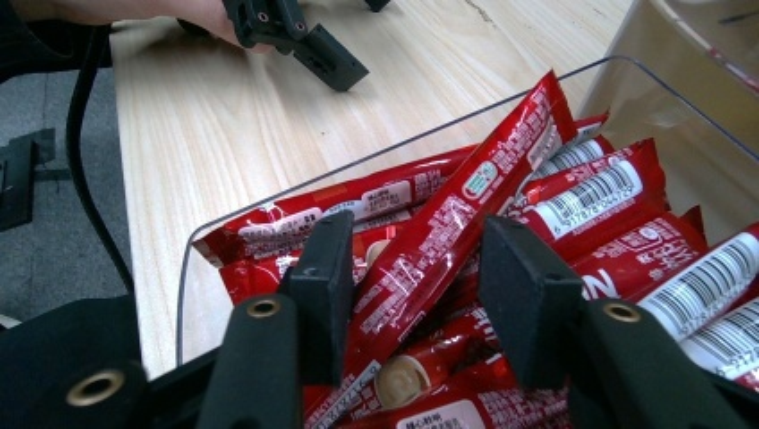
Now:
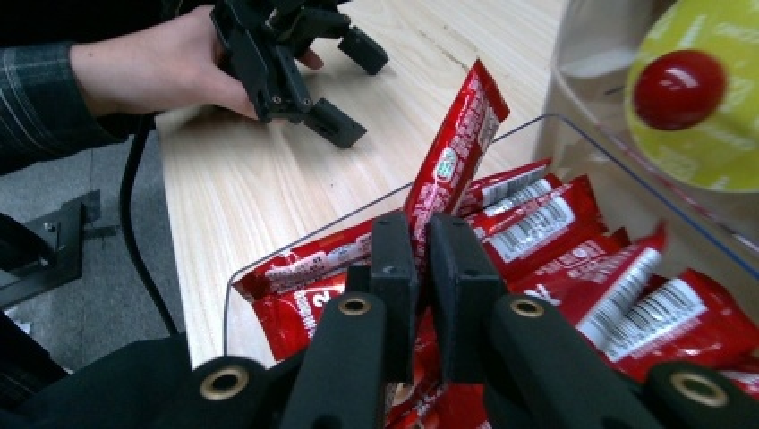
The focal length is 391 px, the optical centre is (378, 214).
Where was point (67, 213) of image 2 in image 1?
[15, 151]
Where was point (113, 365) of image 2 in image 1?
[50, 326]
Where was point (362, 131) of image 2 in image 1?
[363, 72]
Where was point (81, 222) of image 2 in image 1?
[32, 162]
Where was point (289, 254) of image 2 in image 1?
[272, 208]
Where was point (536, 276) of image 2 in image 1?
[595, 258]
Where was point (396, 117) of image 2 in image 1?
[401, 61]
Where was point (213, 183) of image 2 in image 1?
[179, 119]
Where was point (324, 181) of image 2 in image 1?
[314, 128]
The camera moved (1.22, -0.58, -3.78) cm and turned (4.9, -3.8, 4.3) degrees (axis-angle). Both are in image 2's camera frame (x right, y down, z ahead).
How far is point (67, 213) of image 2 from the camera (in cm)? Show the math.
In image 1: (15, 151)
Lens distortion: small
With the camera's turn undone = (15, 151) rotated by (-4.9, 3.8, -4.3) degrees = (61, 212)
Parallax in x = 61 − 67 = -6 px, too small to triangulate
Depth by eye ≈ 123.1 cm
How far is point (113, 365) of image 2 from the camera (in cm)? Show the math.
In image 1: (50, 326)
Lens distortion: small
With the camera's turn undone = (50, 326) rotated by (-4.9, 3.8, -4.3) degrees = (93, 380)
Parallax in x = 93 − 113 = -20 px
Pixels from centre = 93 − 378 = -285 px
Depth = (focal length × move right − pixels from centre × move ahead) / parallax = (391 × 1.22 − (-285) × (-3.78)) / (-20) = (477.02 − 1077.3) / (-20) = -600.28 / (-20) = 30.0 cm
